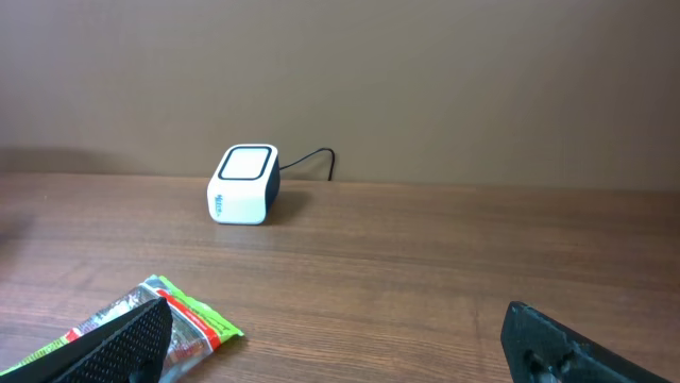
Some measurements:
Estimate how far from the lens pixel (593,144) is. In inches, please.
21.3 inches
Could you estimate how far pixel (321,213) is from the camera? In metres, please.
0.537 metres
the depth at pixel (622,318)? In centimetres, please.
32.5 centimetres
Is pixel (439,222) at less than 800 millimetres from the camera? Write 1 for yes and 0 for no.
1
